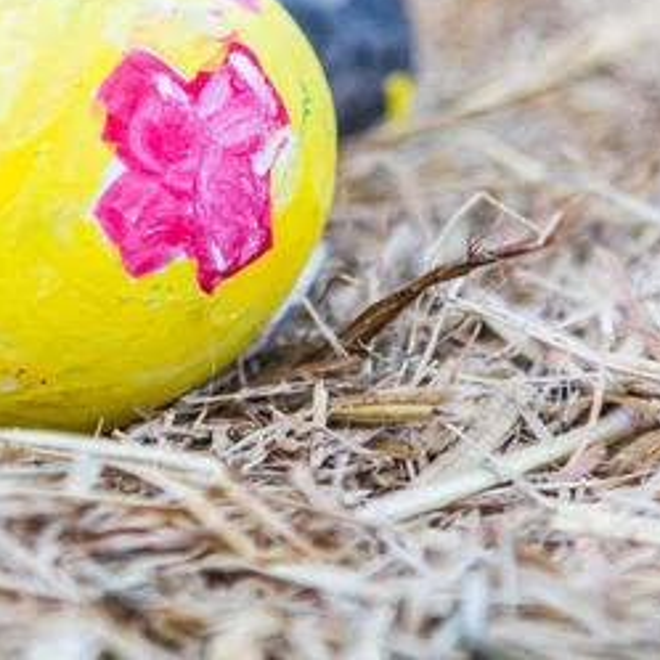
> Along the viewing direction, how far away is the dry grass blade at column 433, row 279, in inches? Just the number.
8.6
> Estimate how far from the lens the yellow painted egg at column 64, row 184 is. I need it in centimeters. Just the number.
20.5
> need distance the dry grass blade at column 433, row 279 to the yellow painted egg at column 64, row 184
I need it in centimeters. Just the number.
3.7
